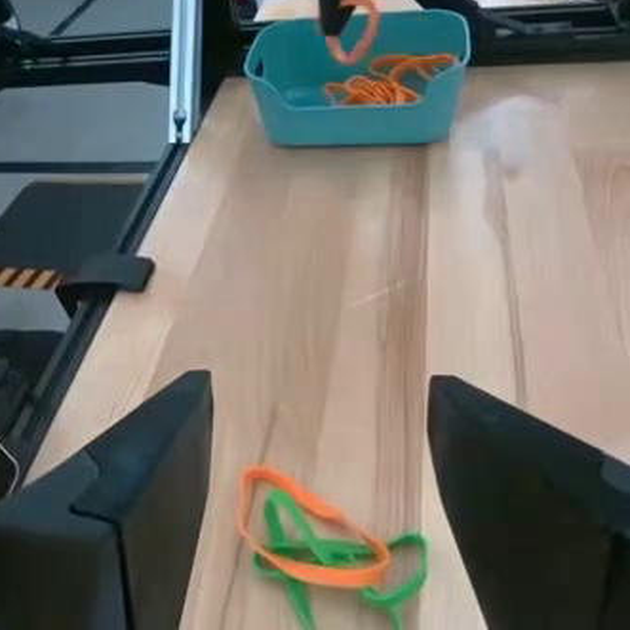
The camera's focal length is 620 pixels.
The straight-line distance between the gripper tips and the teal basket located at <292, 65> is 43.6 cm.
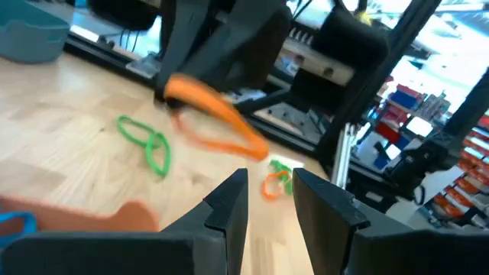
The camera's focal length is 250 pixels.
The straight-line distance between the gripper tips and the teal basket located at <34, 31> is 40.2 cm.
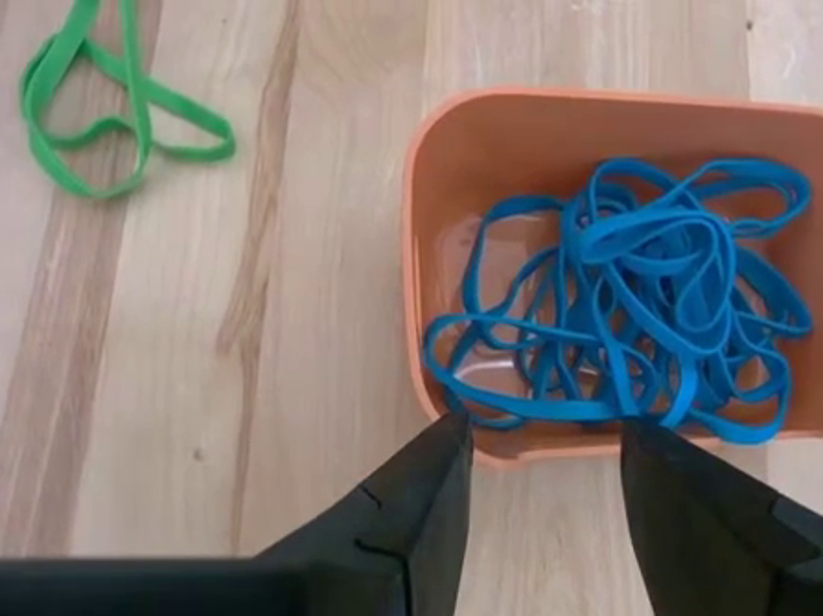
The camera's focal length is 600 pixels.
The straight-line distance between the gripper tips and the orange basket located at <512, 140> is 10.8 cm.
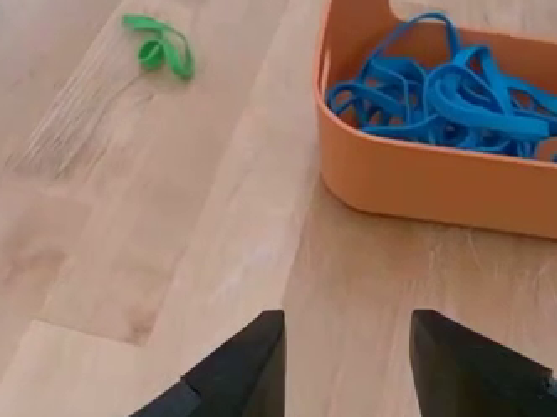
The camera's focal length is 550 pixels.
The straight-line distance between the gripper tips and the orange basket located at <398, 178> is 12.0 cm.
